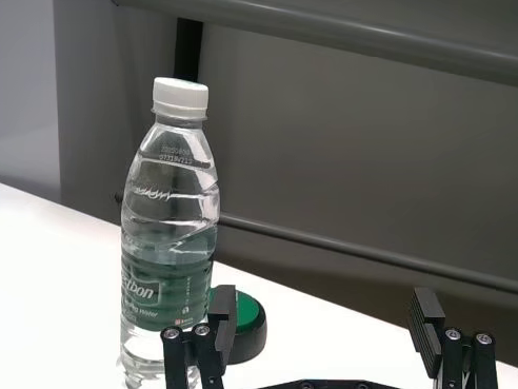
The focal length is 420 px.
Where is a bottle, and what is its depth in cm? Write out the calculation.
Location: (168, 244)
Edges: (121, 238), (215, 240)
Span in pixels = √((215 − 121)² + (240 − 238)²) = 94 px
Real span ≈ 6.0 cm
Depth = focal length × real span / span in pixels = 420 × 6.0 / 94 = 26.8 cm
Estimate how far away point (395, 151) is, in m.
0.846
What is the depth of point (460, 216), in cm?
86.7
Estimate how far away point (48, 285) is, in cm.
41.1
